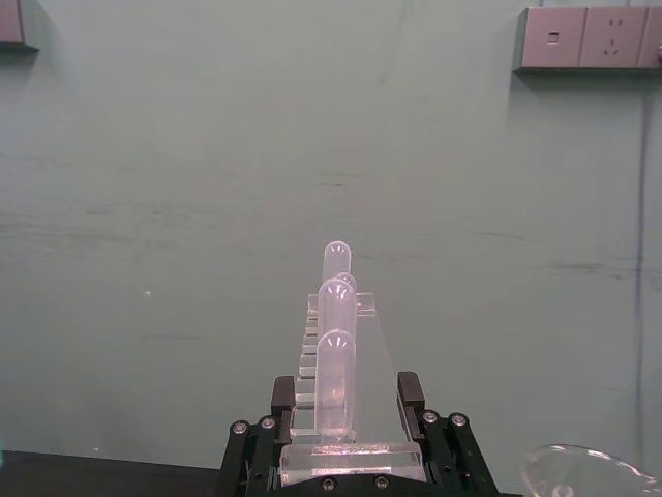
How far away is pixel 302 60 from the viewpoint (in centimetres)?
66.6

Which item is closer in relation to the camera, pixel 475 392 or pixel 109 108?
pixel 109 108

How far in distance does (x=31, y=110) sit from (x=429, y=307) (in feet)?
2.599

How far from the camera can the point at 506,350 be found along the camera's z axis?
0.736 meters

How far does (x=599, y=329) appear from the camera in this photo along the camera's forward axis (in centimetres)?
71.0

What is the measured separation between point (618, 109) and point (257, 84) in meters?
0.587

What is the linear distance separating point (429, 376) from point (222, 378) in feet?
1.314

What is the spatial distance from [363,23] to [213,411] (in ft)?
2.517

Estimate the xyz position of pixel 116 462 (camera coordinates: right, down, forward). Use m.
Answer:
(-0.302, 0.302, 0.572)

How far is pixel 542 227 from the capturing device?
0.685 meters

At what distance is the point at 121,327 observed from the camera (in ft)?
2.591

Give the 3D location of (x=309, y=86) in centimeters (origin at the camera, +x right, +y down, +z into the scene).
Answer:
(-3.2, -27.0, 67.2)

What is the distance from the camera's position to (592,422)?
29.75 inches

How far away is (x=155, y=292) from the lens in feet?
2.526

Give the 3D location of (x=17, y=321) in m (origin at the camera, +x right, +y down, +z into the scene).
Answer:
(-0.619, 0.142, 0.800)

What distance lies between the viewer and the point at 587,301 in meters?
0.700

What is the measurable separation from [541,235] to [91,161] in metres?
0.800

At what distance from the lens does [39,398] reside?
834 millimetres

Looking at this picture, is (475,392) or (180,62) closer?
(180,62)

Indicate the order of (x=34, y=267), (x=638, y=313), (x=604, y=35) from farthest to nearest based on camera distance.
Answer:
(x=34, y=267)
(x=638, y=313)
(x=604, y=35)

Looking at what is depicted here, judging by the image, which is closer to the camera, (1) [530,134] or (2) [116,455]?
(1) [530,134]

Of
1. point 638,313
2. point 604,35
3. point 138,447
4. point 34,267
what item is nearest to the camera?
point 604,35

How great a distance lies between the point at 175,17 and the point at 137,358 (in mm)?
628
